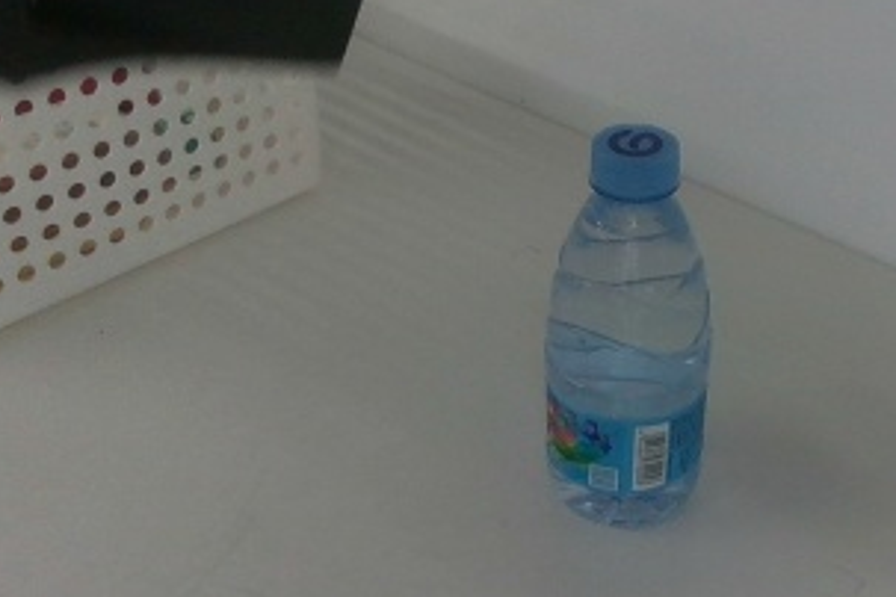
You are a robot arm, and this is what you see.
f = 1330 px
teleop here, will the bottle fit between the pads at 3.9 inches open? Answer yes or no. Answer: yes
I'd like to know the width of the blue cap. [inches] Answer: 1.2
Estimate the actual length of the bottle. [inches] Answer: 6.3
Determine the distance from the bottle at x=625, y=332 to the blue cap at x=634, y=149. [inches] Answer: 2.6
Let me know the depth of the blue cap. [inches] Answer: 18.6
